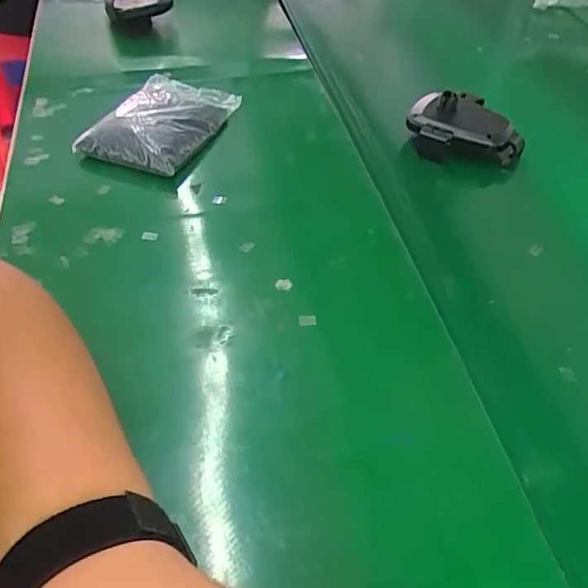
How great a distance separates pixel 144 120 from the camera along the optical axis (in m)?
0.51

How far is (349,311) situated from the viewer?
410 mm

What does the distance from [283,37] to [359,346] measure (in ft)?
1.61

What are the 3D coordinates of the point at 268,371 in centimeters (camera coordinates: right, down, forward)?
(-1.8, 5.4, 37.7)

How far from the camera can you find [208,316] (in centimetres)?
40.8

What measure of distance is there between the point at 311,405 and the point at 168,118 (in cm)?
32.7

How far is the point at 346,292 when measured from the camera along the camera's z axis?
16.61 inches

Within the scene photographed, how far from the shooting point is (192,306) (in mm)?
416

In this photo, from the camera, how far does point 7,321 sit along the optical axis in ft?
0.93

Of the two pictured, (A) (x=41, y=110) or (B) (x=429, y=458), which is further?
(A) (x=41, y=110)

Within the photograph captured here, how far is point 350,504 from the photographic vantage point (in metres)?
0.32

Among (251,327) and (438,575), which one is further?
(251,327)

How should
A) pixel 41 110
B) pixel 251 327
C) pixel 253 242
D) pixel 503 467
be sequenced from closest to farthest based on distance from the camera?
pixel 503 467 < pixel 251 327 < pixel 253 242 < pixel 41 110

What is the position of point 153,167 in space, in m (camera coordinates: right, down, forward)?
(-0.132, -0.118, 0.507)

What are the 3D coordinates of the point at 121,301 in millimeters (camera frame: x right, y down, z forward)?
(-136, 6, 428)

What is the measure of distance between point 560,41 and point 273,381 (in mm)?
736

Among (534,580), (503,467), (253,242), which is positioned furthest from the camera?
(253,242)

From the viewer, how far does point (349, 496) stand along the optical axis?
32.2 cm

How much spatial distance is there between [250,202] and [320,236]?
0.08m

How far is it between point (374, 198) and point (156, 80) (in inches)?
11.57

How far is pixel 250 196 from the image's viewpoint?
0.50 m

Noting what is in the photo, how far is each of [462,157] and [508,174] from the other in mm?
53
